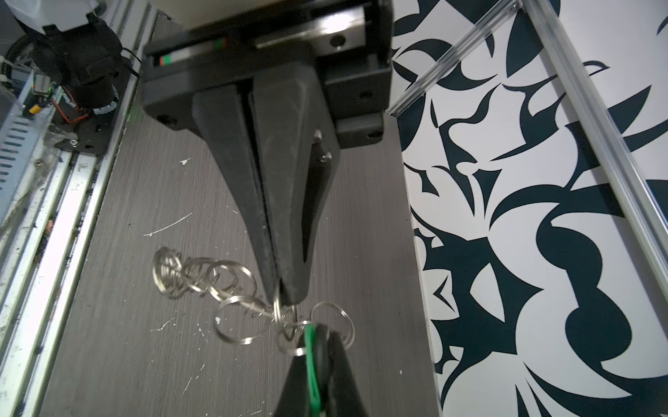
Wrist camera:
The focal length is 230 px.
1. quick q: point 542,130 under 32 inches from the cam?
yes
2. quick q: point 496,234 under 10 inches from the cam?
no
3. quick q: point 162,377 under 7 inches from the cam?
no
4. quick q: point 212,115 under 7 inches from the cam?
yes
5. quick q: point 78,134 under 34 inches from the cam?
yes
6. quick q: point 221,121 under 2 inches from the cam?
no
